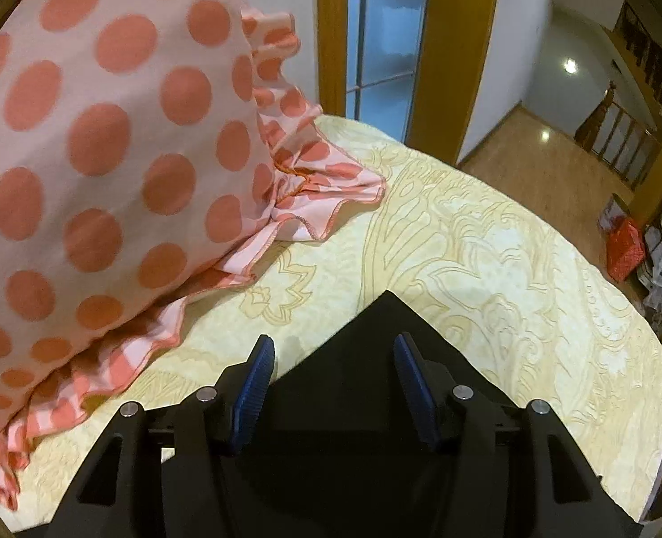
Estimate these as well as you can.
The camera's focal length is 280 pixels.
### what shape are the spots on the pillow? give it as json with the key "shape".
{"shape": "round"}

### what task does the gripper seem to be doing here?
handling or folding a black cloth

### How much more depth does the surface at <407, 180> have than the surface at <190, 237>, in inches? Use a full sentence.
Relative to the surface at <190, 237>, the surface at <407, 180> is further back by 2.6 inches.

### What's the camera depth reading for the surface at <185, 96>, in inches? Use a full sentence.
Looking through the camera, the surface at <185, 96> is about 3.8 inches away.

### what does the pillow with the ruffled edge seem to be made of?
it seems to be made of soft fabric.

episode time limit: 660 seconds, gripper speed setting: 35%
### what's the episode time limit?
660 seconds

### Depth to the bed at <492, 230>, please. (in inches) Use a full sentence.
The bed at <492, 230> sits 6.6 inches from the camera.

